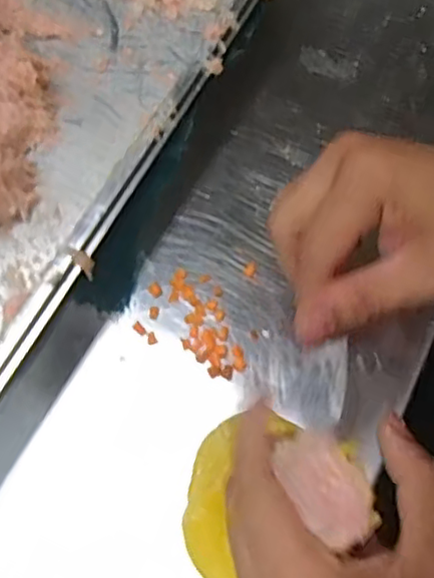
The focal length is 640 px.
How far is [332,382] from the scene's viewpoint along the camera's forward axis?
26.9 cm

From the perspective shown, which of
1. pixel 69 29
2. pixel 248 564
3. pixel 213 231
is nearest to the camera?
pixel 248 564

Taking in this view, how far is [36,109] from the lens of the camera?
427mm

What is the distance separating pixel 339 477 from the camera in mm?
257

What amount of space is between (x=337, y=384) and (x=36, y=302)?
16.1 cm

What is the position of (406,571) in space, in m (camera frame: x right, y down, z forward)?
(0.066, 0.095, 0.248)

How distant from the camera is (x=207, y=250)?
1.365 feet

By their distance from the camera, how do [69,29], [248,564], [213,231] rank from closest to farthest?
[248,564], [213,231], [69,29]

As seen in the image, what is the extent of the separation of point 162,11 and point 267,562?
383 mm

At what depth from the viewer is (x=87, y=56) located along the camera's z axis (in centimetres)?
45.5

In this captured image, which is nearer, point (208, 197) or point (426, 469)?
point (426, 469)

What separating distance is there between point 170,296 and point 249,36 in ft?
0.69

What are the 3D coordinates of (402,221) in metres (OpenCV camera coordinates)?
(0.077, -0.029, 0.267)

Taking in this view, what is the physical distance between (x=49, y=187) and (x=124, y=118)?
0.238 ft

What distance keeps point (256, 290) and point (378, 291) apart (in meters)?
0.14

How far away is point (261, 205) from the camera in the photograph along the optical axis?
425 mm

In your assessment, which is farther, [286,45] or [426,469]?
[286,45]

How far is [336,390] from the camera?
267 mm

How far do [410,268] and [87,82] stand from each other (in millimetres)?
288

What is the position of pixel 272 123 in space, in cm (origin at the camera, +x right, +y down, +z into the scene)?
(4.0, -11.8, 44.2)

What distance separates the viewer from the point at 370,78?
44.8 centimetres

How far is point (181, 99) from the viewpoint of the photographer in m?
0.37

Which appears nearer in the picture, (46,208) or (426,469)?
(426,469)
